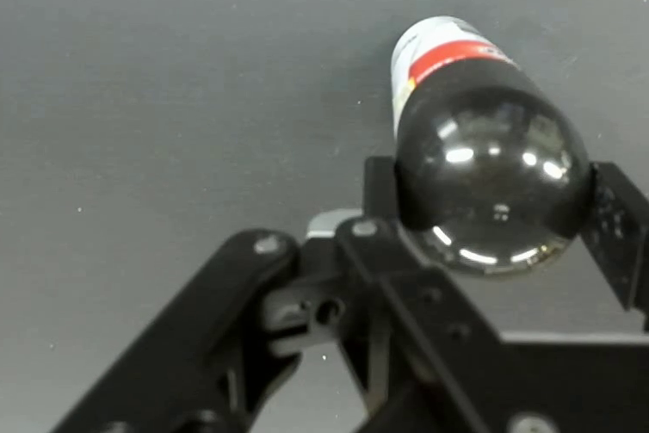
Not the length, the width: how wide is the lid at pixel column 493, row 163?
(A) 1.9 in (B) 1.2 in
A

